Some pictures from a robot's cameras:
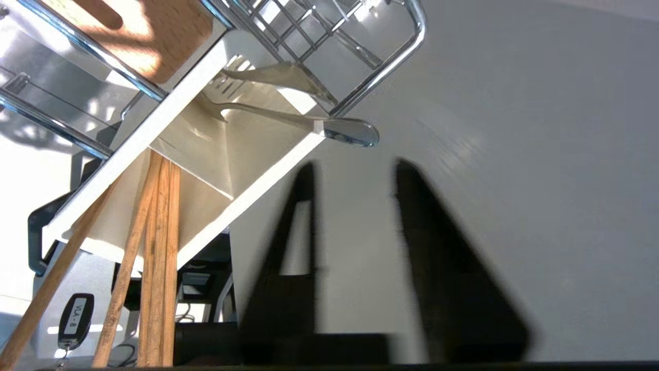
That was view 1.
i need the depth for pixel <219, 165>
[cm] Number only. 22.2
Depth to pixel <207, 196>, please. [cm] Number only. 22.0
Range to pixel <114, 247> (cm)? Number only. 20.7
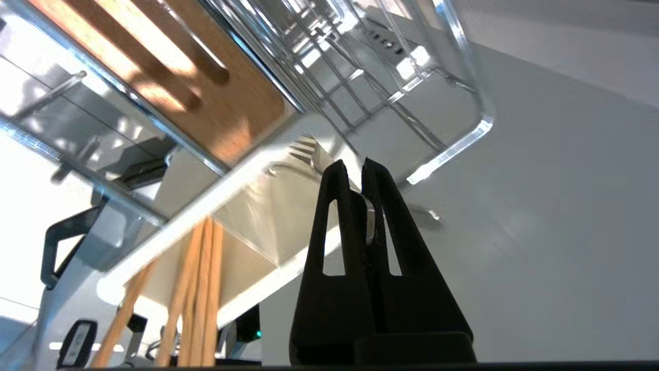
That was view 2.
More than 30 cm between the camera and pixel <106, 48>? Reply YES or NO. NO
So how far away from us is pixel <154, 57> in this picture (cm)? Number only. 13.5
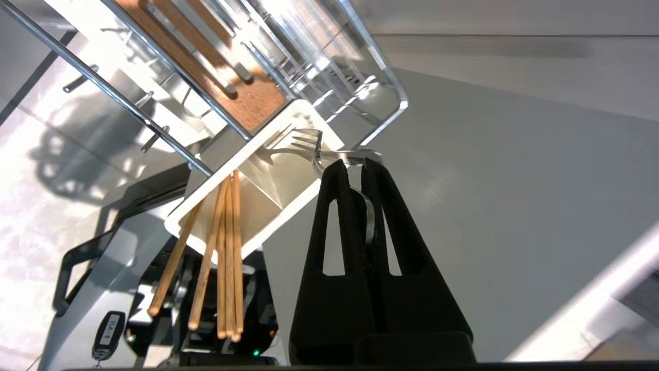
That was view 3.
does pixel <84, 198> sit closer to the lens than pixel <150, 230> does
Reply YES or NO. NO
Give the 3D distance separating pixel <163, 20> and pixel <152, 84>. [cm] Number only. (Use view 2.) 2.6
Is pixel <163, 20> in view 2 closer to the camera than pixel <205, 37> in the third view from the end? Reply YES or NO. YES
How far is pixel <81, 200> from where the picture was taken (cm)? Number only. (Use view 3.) 84.3
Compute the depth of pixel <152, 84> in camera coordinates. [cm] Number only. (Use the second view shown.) 14.1
